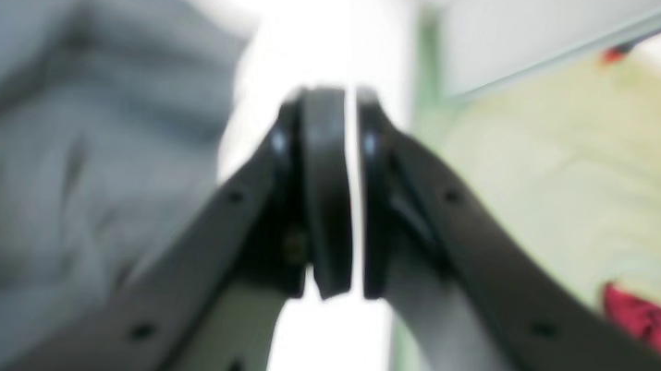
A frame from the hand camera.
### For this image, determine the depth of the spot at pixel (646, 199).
658 mm

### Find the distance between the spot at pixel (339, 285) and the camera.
102 mm

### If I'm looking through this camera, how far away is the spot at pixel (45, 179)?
294 mm

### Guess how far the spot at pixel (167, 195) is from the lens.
329 mm

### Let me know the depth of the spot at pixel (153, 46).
338 mm

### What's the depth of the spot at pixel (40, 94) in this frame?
298 mm

